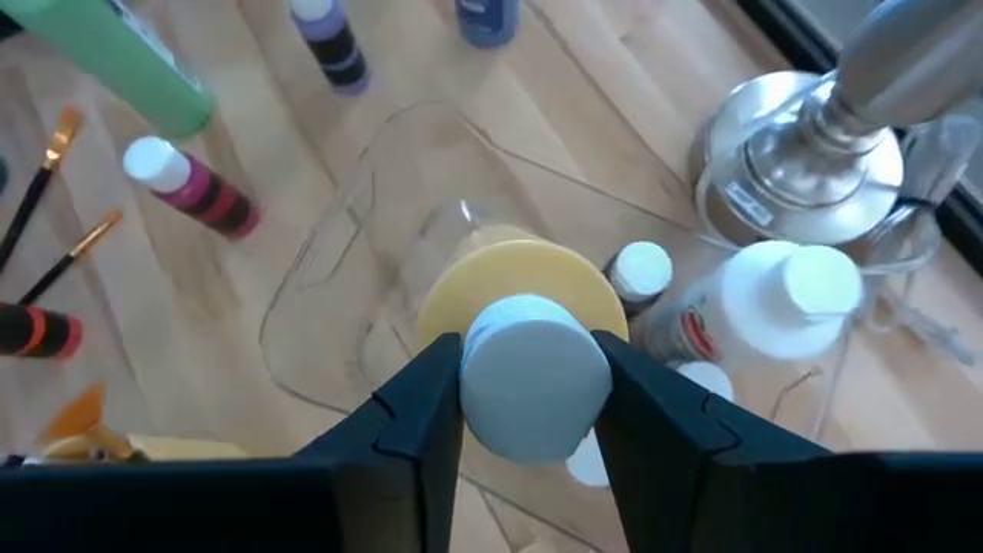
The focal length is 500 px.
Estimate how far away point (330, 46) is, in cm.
34.4
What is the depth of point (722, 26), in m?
0.394
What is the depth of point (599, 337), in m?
0.103
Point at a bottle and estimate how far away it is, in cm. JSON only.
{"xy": [162, 168], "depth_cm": 28.5}
